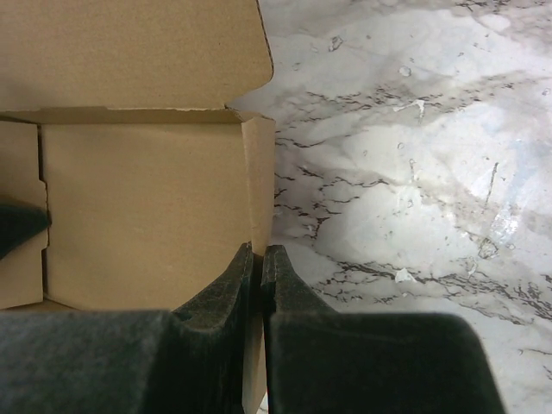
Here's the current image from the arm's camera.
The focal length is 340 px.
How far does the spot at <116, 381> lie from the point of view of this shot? 3.0 centimetres
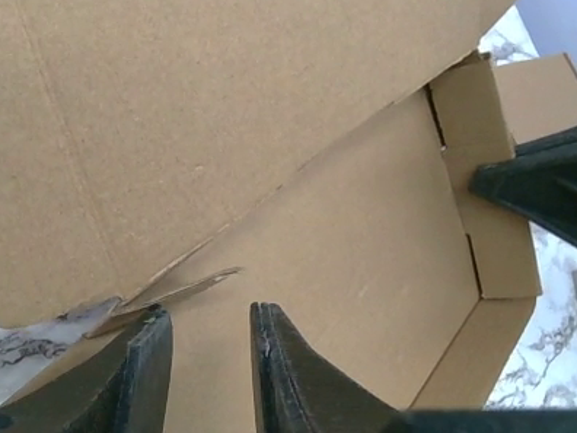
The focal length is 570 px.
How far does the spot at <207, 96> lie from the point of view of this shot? 14.1 centimetres
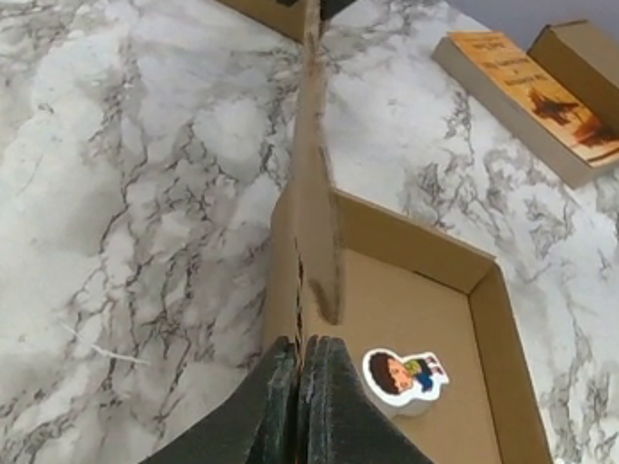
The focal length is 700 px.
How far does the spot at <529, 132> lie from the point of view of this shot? 58.1 centimetres
